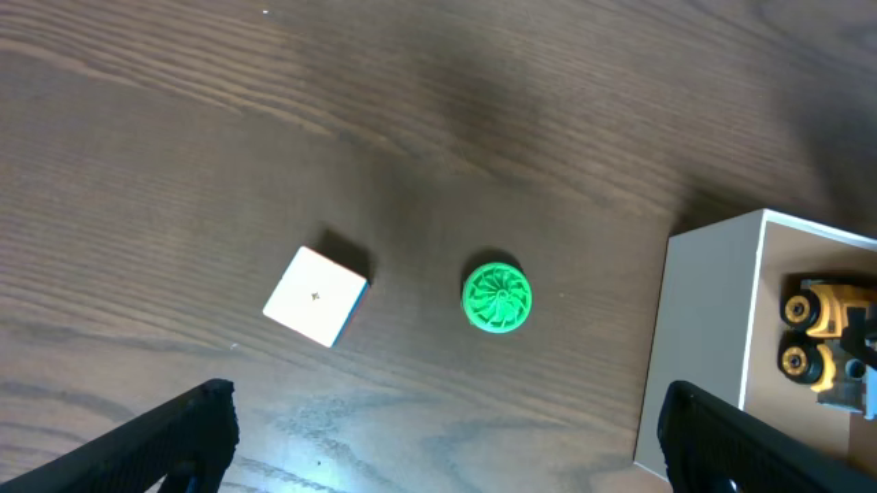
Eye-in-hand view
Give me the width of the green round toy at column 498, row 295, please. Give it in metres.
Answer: Roughly 0.051 m
